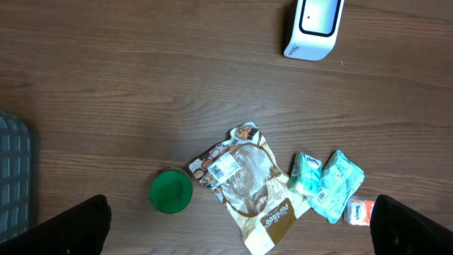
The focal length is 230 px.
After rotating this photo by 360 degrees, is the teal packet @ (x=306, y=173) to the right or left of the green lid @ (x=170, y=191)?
right
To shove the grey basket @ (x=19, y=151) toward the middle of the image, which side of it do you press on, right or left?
left
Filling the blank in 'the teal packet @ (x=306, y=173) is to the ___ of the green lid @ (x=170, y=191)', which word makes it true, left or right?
right
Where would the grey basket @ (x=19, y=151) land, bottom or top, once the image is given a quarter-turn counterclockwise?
bottom
